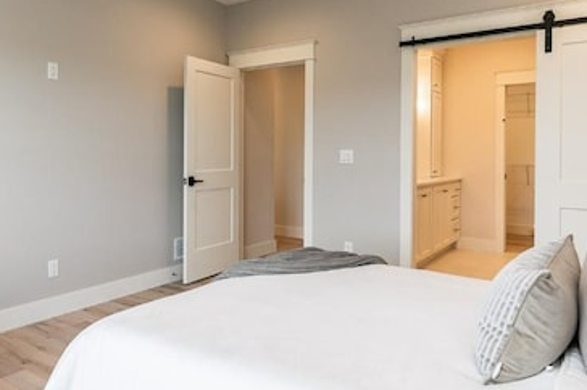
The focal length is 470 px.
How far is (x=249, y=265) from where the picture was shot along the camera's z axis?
2.17 m

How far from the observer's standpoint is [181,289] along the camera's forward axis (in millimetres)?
4091

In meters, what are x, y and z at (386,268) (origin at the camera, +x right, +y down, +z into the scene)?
(0.42, 0.34, 2.31)

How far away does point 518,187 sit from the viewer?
24.2 ft

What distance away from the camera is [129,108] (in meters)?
3.74

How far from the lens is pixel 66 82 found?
3219 mm

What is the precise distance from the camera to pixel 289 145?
712 cm

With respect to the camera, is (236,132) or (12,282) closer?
(12,282)

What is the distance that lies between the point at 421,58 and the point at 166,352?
176 inches

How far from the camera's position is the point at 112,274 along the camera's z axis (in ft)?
12.2

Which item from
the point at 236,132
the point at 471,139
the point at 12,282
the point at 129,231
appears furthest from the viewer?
the point at 471,139

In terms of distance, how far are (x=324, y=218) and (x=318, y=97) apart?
1.09 m

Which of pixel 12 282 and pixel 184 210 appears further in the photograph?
pixel 184 210

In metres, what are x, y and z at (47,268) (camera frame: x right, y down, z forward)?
(-1.76, 0.52, 3.22)

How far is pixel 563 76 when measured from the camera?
332 cm

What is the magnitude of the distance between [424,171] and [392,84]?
1.66 metres

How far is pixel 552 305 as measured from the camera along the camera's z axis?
120 cm

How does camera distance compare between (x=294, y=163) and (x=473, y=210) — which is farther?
(x=294, y=163)

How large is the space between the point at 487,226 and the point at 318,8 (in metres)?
3.38

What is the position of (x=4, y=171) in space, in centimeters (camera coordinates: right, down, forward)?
(-191, -15, 289)

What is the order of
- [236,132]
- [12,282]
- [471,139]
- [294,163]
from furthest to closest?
[294,163]
[471,139]
[236,132]
[12,282]

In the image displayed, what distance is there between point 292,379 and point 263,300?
0.60m

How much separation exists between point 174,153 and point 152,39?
40.9 inches
